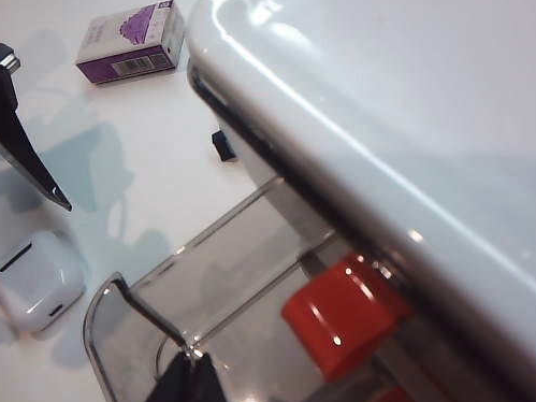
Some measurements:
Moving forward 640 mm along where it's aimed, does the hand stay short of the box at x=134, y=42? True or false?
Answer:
false
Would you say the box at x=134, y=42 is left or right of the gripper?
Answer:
The side of the gripper that the box at x=134, y=42 is on is the left.
